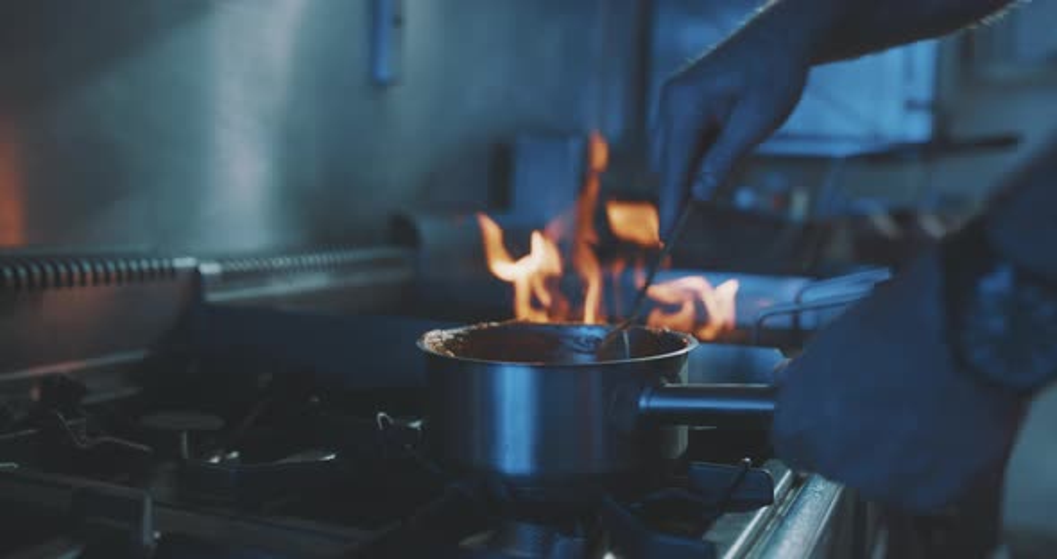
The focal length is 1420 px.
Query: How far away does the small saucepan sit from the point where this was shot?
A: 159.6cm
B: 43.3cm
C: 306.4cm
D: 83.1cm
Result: D: 83.1cm
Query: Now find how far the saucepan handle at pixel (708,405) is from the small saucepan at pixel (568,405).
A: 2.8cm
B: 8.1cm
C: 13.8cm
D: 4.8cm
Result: B: 8.1cm
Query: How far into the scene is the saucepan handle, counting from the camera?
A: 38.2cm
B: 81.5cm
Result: B: 81.5cm
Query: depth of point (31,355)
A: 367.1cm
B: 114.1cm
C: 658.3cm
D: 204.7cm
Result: B: 114.1cm
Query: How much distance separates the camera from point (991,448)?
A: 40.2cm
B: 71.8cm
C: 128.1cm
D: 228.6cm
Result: B: 71.8cm
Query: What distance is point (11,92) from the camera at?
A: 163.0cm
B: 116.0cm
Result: B: 116.0cm
